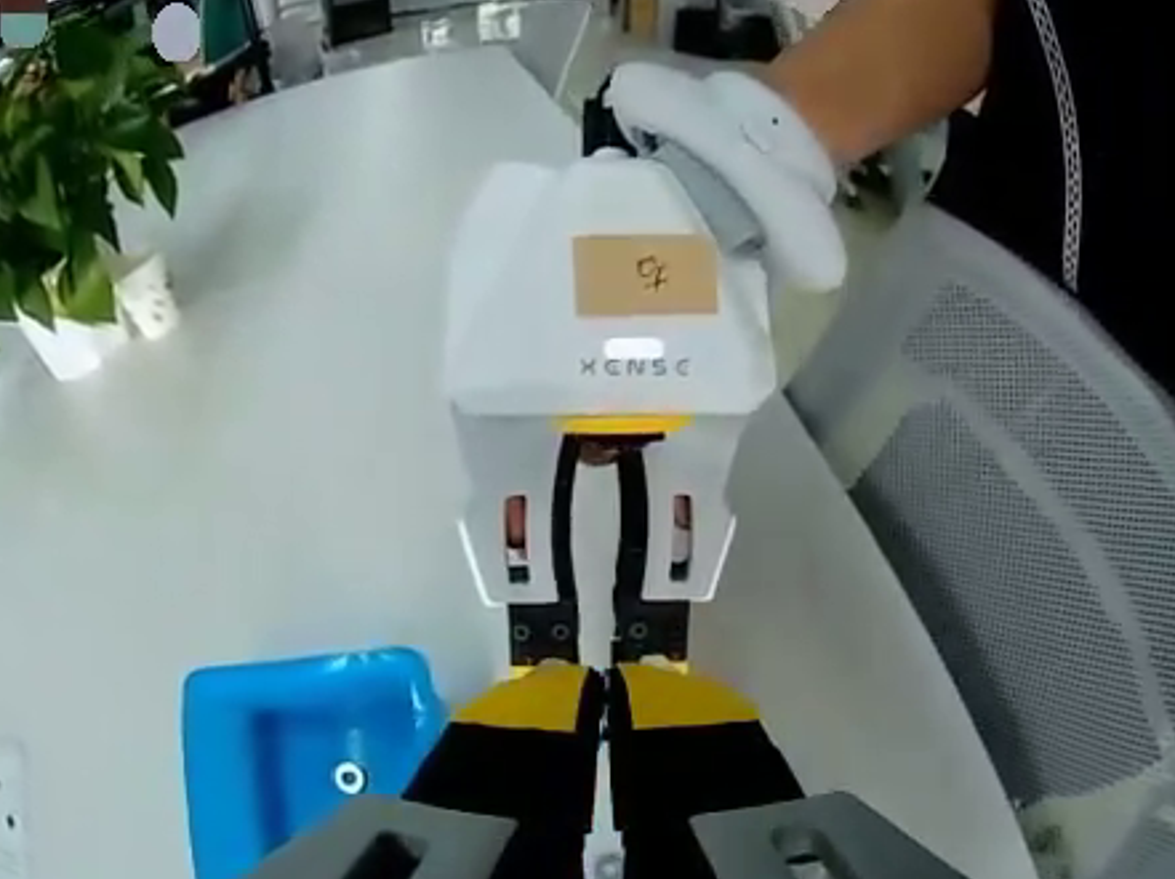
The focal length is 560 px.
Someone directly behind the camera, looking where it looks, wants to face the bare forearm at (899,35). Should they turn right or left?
Right.
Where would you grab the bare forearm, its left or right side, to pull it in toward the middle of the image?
Left.
